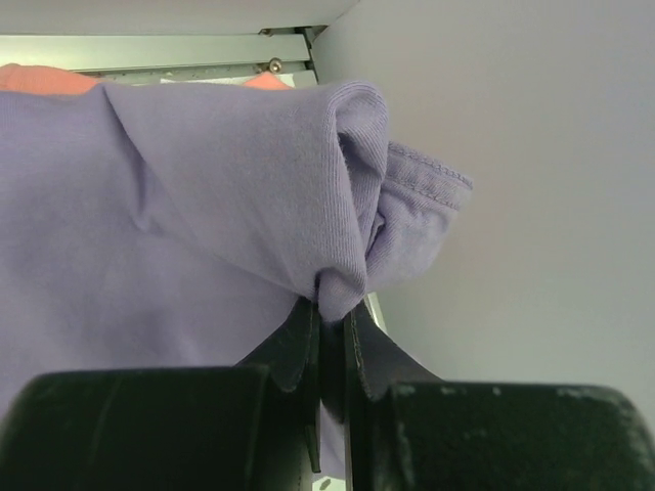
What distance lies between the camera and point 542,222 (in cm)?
25.8

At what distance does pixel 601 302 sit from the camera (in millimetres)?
245

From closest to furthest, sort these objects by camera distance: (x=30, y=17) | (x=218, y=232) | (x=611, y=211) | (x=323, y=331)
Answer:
(x=323, y=331)
(x=218, y=232)
(x=30, y=17)
(x=611, y=211)

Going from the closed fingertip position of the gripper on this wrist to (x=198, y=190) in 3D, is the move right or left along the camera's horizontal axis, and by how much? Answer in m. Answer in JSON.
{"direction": "left", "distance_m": 0.045}

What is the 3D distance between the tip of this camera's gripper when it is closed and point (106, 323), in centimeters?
10.3

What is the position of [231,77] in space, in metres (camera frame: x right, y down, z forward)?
(-0.075, -0.126, 0.290)

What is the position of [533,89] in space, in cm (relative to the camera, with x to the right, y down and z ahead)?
(11.8, -9.7, 23.9)

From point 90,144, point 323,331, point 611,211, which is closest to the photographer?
point 323,331

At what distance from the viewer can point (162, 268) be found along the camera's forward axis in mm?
173

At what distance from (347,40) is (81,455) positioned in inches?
14.03

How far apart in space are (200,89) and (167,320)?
98mm

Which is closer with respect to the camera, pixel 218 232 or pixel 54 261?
pixel 218 232

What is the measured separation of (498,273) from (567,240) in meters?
0.05

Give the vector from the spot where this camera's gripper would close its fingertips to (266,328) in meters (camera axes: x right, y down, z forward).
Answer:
(-0.026, 0.013, 0.013)

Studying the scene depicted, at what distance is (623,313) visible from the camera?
0.24 metres

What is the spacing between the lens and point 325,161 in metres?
0.10

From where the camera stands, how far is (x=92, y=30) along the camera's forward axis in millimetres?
225

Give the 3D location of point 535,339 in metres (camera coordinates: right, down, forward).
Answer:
(0.142, 0.062, 0.284)

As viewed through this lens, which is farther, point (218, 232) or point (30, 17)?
point (30, 17)

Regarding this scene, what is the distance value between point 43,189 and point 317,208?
131 mm

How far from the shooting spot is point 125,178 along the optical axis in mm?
169

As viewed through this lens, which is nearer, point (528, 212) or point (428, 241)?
point (428, 241)

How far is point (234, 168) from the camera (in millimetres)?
121

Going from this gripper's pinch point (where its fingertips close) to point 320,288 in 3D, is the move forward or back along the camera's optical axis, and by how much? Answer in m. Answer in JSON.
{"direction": "back", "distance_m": 0.035}

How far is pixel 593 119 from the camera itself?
0.22m

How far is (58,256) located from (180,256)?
51mm

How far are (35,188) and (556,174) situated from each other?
27.0 centimetres
